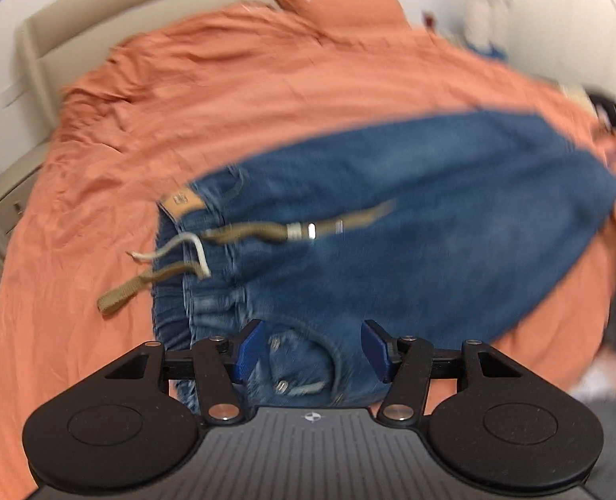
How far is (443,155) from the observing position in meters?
0.428

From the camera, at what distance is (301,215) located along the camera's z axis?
1.152 ft

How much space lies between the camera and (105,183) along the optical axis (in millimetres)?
408

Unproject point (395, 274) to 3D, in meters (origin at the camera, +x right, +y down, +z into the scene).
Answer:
(0.081, 0.023, 0.266)

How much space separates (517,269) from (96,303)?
19.01 inches

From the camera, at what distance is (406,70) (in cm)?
70.0

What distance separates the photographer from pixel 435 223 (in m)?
0.297

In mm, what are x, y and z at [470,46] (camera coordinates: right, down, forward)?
(1137, -1443, 1471)

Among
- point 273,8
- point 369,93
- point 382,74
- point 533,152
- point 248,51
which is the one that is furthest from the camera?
point 273,8

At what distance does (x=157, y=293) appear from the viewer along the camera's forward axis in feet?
0.890

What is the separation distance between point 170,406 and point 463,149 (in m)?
0.534

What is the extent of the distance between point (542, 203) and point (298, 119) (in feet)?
1.459

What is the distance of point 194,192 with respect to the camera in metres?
0.375

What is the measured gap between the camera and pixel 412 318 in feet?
0.821

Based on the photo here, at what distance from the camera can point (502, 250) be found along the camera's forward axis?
0.968 feet

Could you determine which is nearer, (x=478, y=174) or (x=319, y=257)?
(x=319, y=257)

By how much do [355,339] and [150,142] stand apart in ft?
1.613

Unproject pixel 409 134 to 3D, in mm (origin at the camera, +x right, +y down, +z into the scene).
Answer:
(181, -208, 476)

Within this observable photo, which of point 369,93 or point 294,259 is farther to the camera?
point 369,93

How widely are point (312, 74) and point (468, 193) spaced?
556 mm

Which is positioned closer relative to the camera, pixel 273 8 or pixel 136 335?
pixel 136 335

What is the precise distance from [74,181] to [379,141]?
591 mm

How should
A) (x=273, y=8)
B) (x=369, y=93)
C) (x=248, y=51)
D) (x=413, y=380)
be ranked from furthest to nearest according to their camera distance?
1. (x=273, y=8)
2. (x=248, y=51)
3. (x=369, y=93)
4. (x=413, y=380)
